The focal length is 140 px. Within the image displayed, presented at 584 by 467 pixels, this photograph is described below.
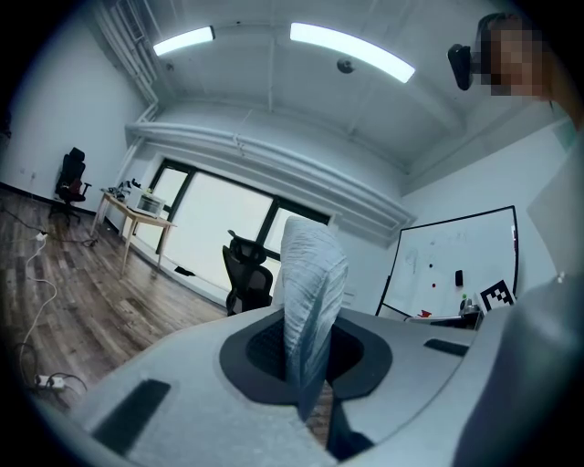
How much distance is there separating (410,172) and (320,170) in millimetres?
1873

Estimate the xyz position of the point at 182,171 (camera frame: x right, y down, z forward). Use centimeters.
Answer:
(-210.4, -117.1, 203.9)

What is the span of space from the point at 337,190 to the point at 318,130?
113.7cm

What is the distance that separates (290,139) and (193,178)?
1.839m

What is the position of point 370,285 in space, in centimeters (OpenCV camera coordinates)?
(112.2, 76.5, 185.4)

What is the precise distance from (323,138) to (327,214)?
1246 mm

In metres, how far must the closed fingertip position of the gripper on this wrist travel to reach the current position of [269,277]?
0.744

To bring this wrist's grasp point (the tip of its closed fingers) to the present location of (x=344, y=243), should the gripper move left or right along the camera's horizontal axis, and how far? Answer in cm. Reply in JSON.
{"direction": "right", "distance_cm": 69.4}

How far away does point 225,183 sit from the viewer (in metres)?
2.128

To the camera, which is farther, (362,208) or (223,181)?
(223,181)

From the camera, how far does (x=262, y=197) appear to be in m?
2.163

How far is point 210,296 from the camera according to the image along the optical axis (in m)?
1.592

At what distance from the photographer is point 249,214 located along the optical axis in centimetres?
211.1

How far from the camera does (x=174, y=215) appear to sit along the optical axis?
77.29 inches

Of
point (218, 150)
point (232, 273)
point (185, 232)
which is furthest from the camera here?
point (185, 232)

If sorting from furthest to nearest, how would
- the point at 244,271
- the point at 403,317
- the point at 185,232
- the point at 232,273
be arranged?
the point at 185,232 > the point at 403,317 > the point at 232,273 > the point at 244,271

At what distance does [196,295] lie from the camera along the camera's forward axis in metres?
1.523

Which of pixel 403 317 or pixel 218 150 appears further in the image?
pixel 218 150

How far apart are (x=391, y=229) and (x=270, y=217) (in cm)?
194.7

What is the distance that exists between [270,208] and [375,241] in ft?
5.557

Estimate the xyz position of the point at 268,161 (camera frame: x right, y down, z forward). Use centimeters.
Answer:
(-33.9, -93.1, 163.8)

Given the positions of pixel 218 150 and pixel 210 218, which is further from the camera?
pixel 210 218

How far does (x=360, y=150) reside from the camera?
6.448 ft

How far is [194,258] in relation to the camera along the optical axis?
1942 millimetres

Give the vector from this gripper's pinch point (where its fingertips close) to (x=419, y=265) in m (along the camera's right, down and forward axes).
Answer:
(1.150, 0.244, 0.904)

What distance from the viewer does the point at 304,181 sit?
186.3 cm

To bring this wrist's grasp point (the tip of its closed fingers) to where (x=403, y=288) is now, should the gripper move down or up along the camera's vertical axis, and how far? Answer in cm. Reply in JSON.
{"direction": "down", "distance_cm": 48.1}
